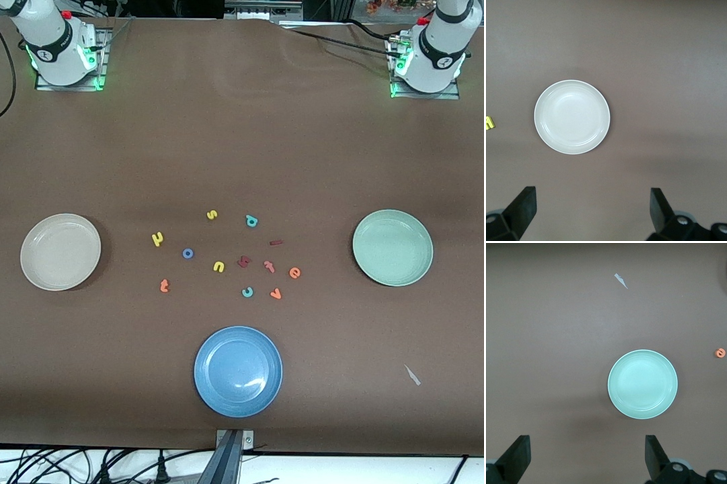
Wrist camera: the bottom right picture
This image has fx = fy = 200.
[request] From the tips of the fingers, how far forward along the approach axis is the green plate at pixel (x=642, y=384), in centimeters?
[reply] 40.1 cm
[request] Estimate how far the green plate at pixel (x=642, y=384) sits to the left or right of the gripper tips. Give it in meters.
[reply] right: 0.133 m
